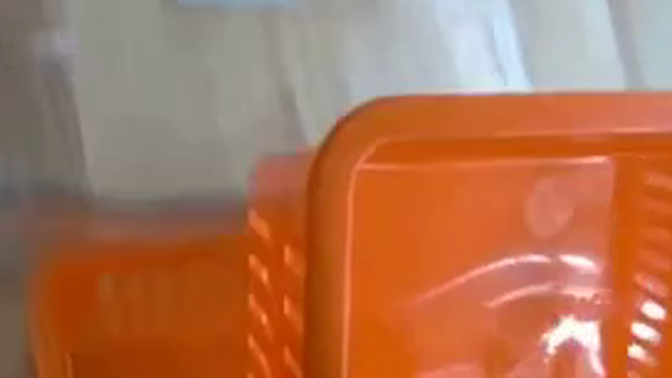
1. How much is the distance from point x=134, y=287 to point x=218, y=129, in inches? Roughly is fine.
2in.
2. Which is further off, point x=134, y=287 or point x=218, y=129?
Point x=218, y=129.
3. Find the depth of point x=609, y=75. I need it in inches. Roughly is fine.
13in.
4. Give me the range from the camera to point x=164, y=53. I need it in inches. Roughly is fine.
10in.
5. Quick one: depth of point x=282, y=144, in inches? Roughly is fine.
10in.
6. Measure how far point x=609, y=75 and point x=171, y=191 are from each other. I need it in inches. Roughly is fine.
8in.
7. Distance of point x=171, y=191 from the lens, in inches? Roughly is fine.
9in.
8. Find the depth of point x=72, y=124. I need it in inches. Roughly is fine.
9in.
